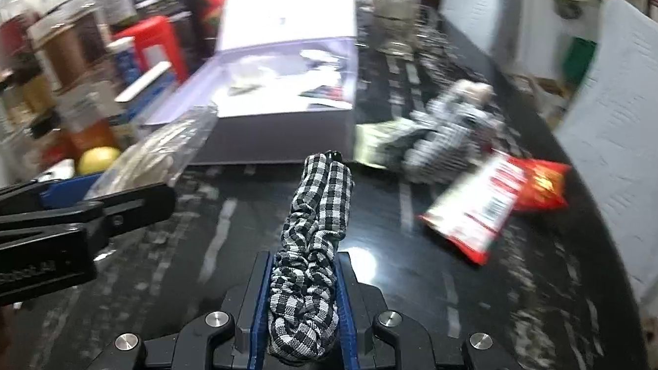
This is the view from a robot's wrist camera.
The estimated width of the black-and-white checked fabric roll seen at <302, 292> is 22 mm.
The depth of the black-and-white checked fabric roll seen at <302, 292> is 102 mm.
